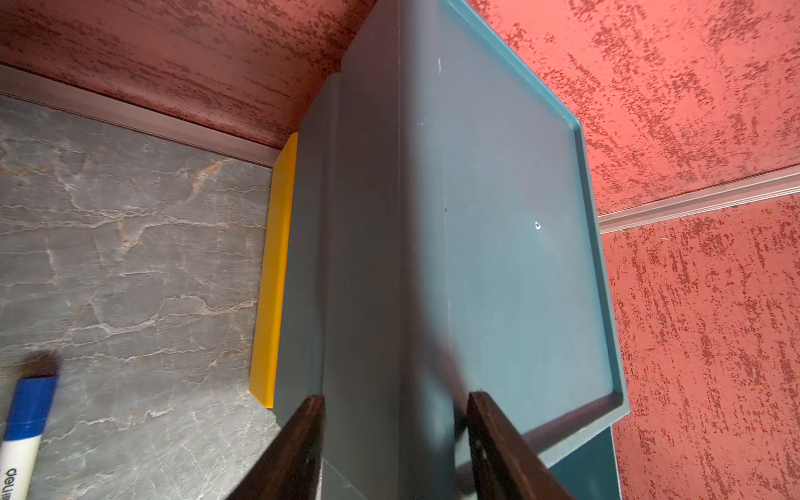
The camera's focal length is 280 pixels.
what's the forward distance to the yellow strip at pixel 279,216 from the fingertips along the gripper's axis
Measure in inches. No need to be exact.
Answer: 6 inches
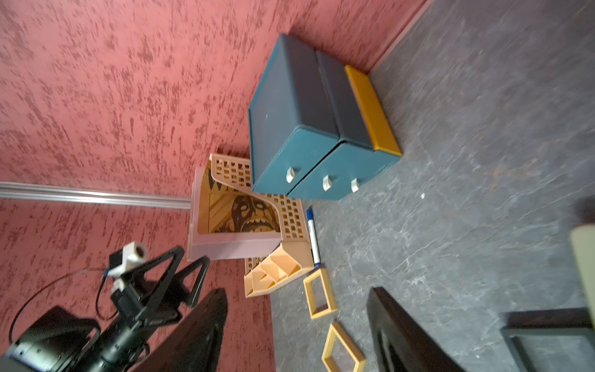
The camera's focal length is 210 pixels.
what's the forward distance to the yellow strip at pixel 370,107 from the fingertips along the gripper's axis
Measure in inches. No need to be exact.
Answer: 14 inches
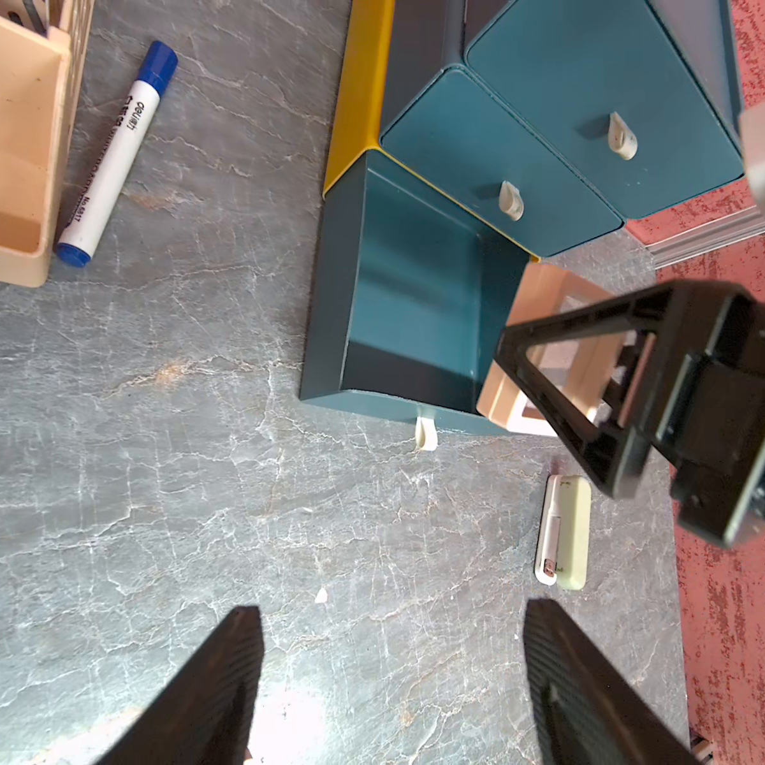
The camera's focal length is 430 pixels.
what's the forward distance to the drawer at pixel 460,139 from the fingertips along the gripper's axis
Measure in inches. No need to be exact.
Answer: 10 inches
